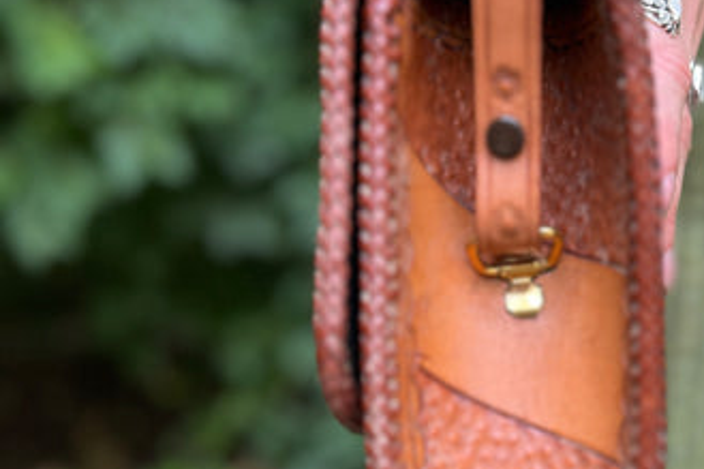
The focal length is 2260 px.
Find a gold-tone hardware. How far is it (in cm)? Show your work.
Location: (521, 273)
Edges: (480, 275), (561, 253)
Apparent size = √((561 − 480)² + (275 − 253)²) = 84 px
Physical size ≈ 2.4 cm
Depth = focal length × physical size ÷ apparent size = 2260 × 2.4 ÷ 84 = 64.6 cm
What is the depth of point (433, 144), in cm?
64.9
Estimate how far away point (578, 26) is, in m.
0.652
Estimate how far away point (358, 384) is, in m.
0.637
